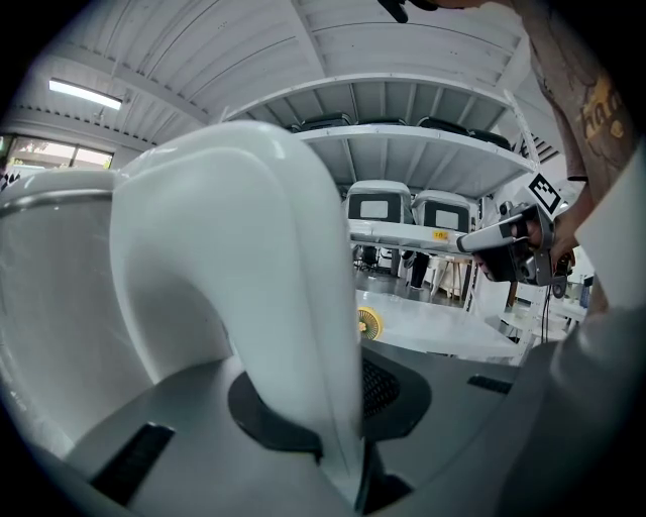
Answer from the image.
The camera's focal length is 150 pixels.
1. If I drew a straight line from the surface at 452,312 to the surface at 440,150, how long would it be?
Around 0.962 m.
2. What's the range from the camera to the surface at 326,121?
Around 0.655 m.
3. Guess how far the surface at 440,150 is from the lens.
0.517 m from the camera.
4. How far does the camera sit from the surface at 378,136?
Somewhere near 0.511 m.
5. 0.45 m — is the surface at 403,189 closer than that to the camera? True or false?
false
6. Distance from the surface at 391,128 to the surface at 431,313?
Around 0.980 m, point to point.
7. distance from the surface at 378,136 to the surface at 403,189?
Estimated: 0.248 m.
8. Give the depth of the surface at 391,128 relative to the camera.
Maybe 0.475 m.
